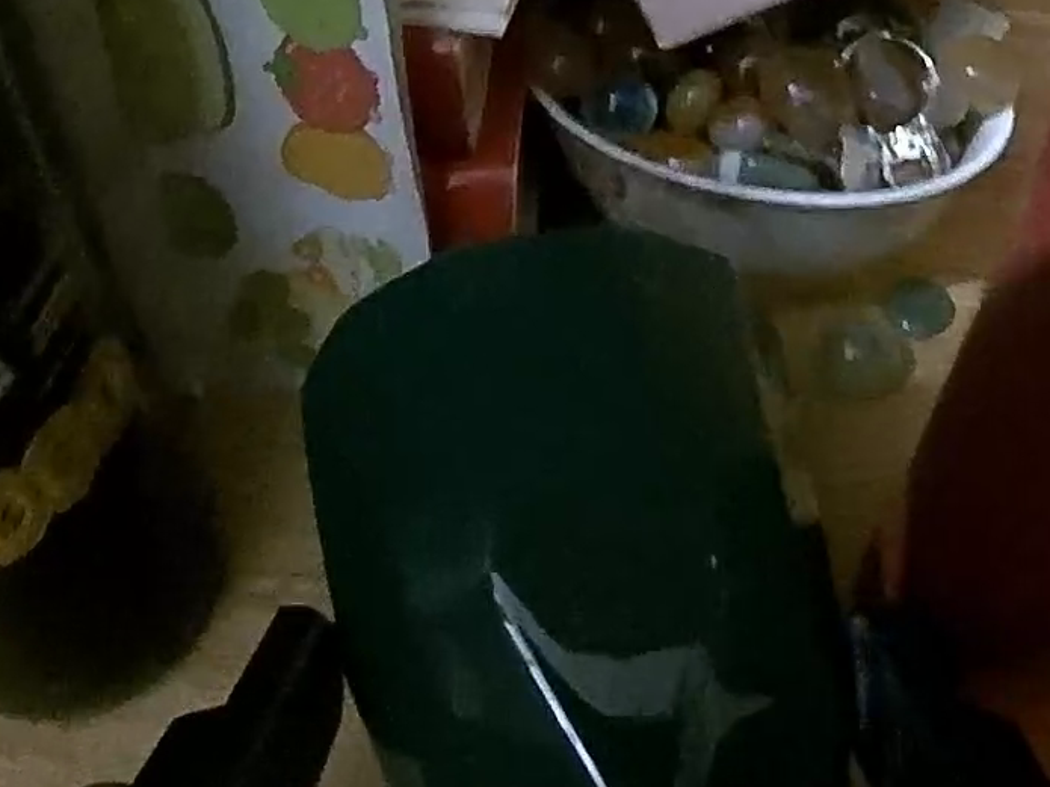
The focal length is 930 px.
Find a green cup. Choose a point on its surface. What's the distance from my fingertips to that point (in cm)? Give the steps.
Where the fingertips would meet: at (591, 628), depth ≈ 13.1 cm
Green cup: at (580, 595), depth ≈ 9.5 cm
Ahead = object depth − fingertip depth = 9.5 − 13.1 = -3.6 cm
Right of the fingertips ≈ -0.1 cm
Down from the fingertips ≈ -1.3 cm
Distance = √(ahead² + right² + down²) = √((-3.6)² + (-0.1)² + (-1.3)²) = 3.8 cm
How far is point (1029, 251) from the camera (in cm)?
8.6
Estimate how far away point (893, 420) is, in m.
0.19
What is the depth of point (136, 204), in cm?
14.7
